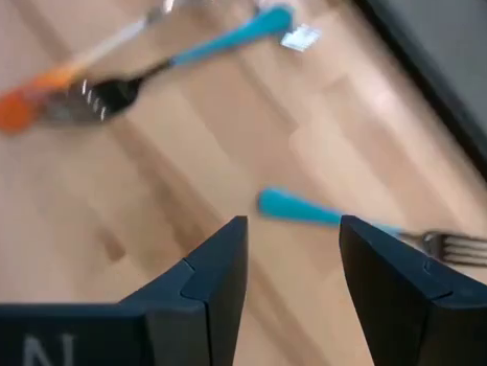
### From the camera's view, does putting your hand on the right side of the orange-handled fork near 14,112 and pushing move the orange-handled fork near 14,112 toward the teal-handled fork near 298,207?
no

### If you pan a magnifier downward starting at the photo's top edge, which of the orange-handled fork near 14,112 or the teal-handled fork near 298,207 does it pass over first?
the orange-handled fork

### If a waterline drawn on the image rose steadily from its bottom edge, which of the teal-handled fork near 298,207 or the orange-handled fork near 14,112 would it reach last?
the orange-handled fork

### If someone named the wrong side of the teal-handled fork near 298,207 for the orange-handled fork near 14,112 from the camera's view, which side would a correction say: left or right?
left

